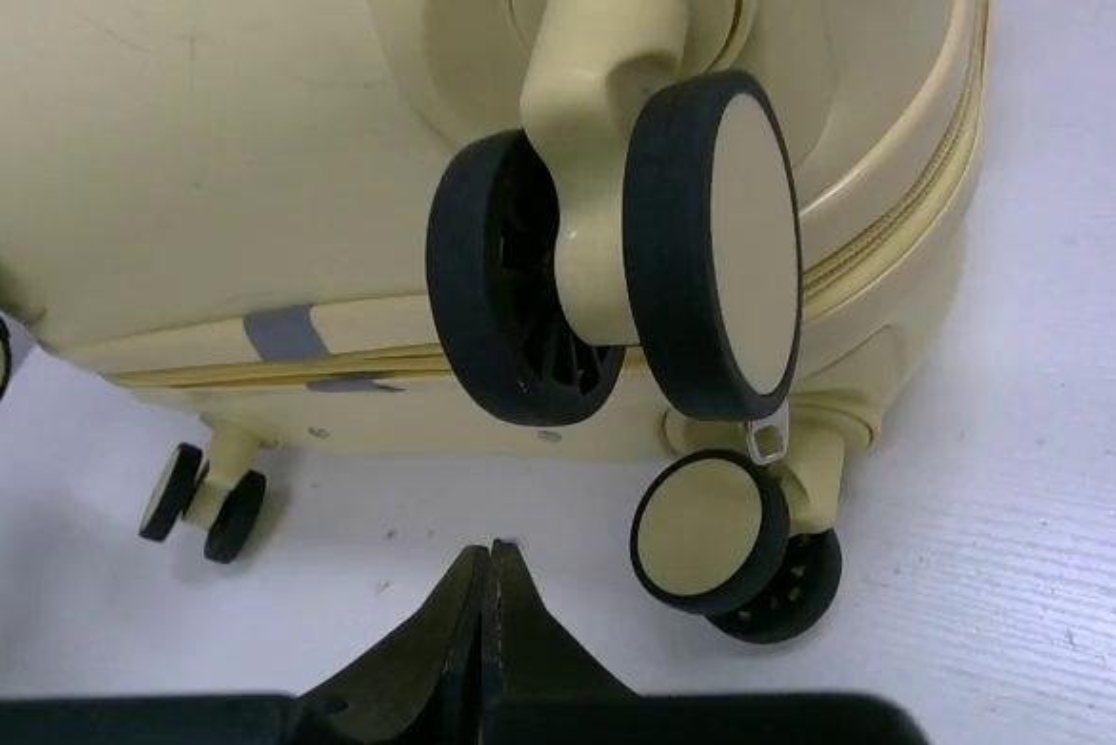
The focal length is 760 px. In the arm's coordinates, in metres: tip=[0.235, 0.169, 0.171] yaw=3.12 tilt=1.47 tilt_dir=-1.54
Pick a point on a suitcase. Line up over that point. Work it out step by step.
Suitcase: at (581, 229)
Where the gripper would land: (716, 728)
Gap right in the picture: about 0.039 m (as if seen from straight overhead; perspective puts the point's pixel left of the landing spot)
Gap up in the picture: about 0.031 m
Picture right, in the arm's axes = (cos(yaw), sin(yaw)) = (cos(3.12), sin(3.12)) = (-1.000, 0.022)
Picture up, in the arm's axes = (-sin(yaw), cos(yaw)) = (-0.022, -1.000)
Move = gap right * picture right + gap up * picture up = 0.039 * (-1.000, 0.022) + 0.031 * (-0.022, -1.000) = (-0.040, -0.030) m
Goal = tip + move = (0.235, 0.169) + (-0.040, -0.030) = (0.195, 0.139) m
Length of the move = sqrt((-0.040)^2 + (-0.030)^2) = 0.050 m
Lined up before the move (within 0.02 m)? 0.050 >= 0.02, so no
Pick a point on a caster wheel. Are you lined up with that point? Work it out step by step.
Caster wheel: at (513, 351)
Where the gripper would land: (716, 728)
Gap right in the picture: about 0.025 m (as if seen from straight overhead; perspective puts the point's pixel left of the landing spot)
Gap up in the picture: about 0.016 m
Picture right, in the arm's axes = (cos(yaw), sin(yaw)) = (cos(3.12), sin(3.12)) = (-1.000, 0.022)
Picture up, in the arm's axes = (-sin(yaw), cos(yaw)) = (-0.022, -1.000)
Move = gap right * picture right + gap up * picture up = 0.025 * (-1.000, 0.022) + 0.016 * (-0.022, -1.000) = (-0.025, -0.015) m
Goal = tip + move = (0.235, 0.169) + (-0.025, -0.015) = (0.210, 0.154) m
Length of the move = sqrt((-0.025)^2 + (-0.015)^2) = 0.029 m
Lined up (within 0.02 m)? 0.029 >= 0.02, so no
